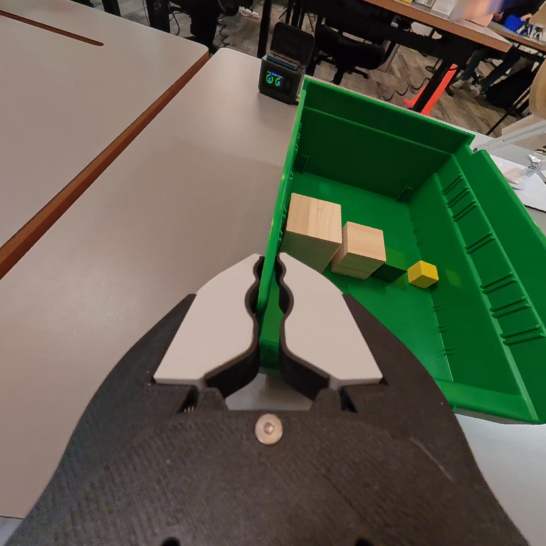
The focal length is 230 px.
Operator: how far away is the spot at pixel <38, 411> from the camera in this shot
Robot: 14.2 cm
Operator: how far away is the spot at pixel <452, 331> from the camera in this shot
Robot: 22.2 cm
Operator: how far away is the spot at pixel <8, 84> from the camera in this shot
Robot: 30.4 cm
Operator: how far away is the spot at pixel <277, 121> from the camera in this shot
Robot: 39.9 cm
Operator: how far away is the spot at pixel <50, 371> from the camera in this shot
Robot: 15.4 cm
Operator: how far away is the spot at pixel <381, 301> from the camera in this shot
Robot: 23.7 cm
